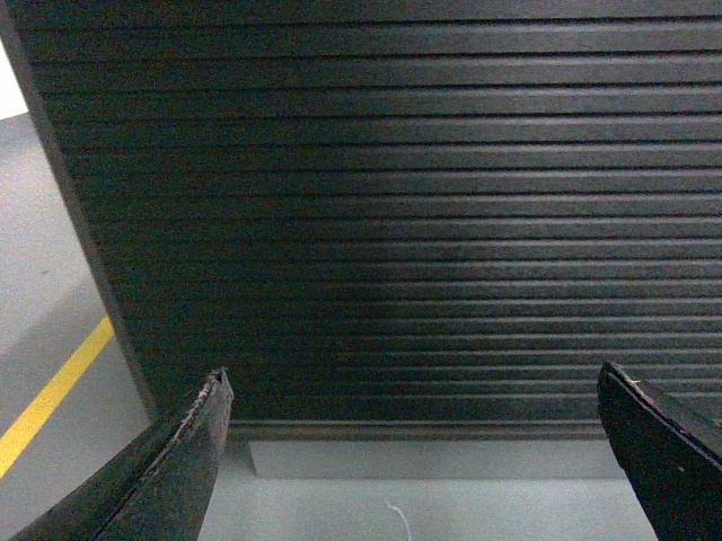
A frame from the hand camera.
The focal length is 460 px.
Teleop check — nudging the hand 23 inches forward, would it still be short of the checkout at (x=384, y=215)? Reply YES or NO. NO
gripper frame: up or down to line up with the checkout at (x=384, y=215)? down
